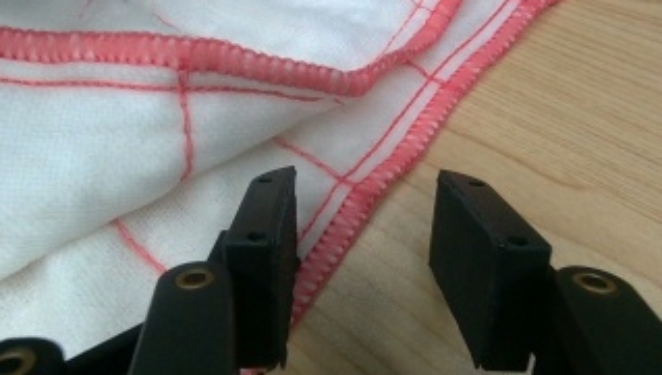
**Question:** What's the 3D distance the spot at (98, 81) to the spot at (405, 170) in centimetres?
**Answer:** 7.7 cm

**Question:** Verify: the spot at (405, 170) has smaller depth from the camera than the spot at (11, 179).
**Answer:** no

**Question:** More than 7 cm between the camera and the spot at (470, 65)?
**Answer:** yes

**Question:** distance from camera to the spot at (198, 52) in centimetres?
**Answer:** 8.4 cm

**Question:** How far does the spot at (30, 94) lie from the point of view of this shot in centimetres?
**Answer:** 8.4 cm

